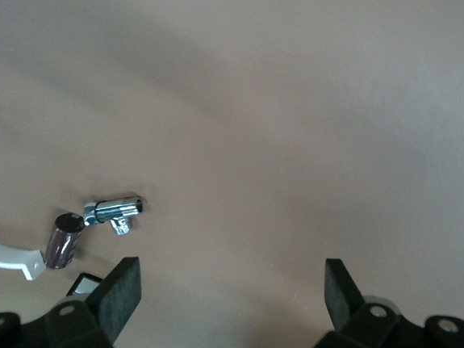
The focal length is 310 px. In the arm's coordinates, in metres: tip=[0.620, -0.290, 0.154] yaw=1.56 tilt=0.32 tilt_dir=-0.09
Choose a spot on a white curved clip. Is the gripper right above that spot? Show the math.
White curved clip: pixel (6, 257)
Where the gripper would land: (245, 155)
Offset right in the image ≈ -0.286 m
Offset up in the image ≈ -0.125 m
Image right, in the arm's axes = (cos(yaw), sin(yaw)) = (cos(1.56), sin(1.56)) = (0.011, 1.000)
Image up, in the arm's axes = (-sin(yaw), cos(yaw)) = (-1.000, 0.011)
Move = offset right × image right + offset up × image up = -0.286 × (0.011, 1.000) + (-0.125) × (-1.000, 0.011) = (0.122, -0.287) m
Goal = tip + move = (0.620, -0.290) + (0.122, -0.287) = (0.742, -0.577) m
Length of the move = √(0.122² + (-0.287)²) = 0.312 m
Lined up (within 0.02 m)? 0.312 ≥ 0.02, so no
